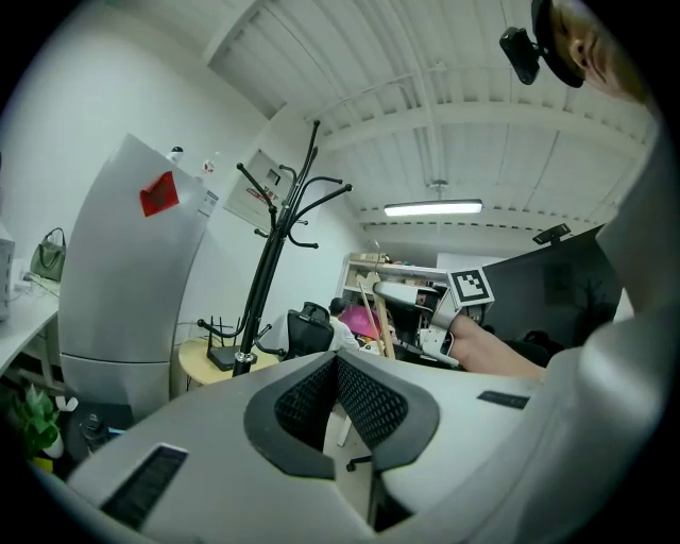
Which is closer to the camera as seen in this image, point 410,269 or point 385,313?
point 385,313

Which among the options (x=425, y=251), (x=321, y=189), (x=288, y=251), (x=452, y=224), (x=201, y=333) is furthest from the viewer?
(x=425, y=251)

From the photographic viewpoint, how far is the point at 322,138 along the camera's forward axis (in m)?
1.61

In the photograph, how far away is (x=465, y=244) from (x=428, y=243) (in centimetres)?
67.1

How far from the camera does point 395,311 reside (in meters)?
0.29

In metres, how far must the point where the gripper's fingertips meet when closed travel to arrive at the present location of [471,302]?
0.21

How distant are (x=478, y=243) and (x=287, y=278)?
10.128ft

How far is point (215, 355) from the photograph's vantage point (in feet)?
2.10

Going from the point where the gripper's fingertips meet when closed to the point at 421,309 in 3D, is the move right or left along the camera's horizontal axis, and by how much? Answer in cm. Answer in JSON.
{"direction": "right", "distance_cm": 12.8}

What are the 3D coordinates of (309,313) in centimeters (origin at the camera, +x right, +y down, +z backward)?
(-24.4, 38.7, -133.0)

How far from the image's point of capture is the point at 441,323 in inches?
8.30

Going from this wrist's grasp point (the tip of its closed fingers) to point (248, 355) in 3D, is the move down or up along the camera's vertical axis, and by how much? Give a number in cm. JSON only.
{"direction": "down", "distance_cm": 19.8}

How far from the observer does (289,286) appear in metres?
1.53

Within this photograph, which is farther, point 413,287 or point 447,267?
point 447,267

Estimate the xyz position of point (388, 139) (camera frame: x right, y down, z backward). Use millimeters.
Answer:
(556, -1438, -1463)

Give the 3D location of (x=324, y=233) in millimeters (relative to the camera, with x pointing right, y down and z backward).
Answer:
(-186, -481, -2135)

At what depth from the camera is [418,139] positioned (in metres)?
1.34

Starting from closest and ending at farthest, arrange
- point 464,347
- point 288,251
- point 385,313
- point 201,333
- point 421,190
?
point 464,347
point 385,313
point 201,333
point 288,251
point 421,190

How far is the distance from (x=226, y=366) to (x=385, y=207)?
2243mm

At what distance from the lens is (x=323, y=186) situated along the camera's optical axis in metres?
1.78

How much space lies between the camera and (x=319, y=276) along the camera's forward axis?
2.10 m

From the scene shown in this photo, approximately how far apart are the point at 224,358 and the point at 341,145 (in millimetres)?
2103

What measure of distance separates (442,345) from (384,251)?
3.49 meters

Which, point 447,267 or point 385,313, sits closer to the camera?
point 385,313

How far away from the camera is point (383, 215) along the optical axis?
287.4 centimetres

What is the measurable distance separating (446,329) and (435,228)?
10.288 ft

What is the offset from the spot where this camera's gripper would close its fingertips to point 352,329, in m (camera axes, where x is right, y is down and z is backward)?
(0.174, 0.752, -1.917)
